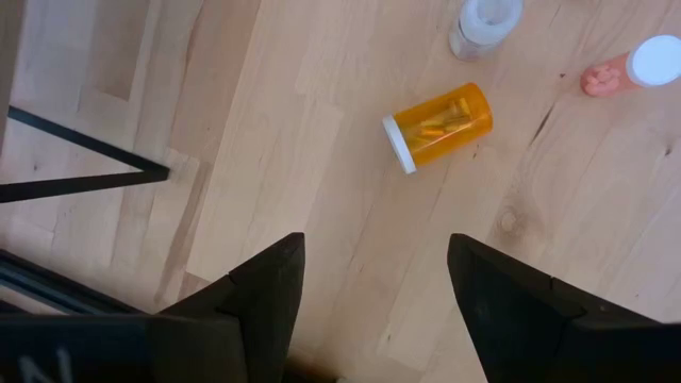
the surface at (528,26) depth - 25.4 cm.
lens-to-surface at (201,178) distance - 30.4 cm.
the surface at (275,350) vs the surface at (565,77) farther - The surface at (565,77).
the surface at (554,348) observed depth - 6.1 cm.
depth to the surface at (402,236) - 28.7 cm.
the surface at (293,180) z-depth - 29.3 cm.
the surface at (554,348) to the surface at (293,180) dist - 24.9 cm.
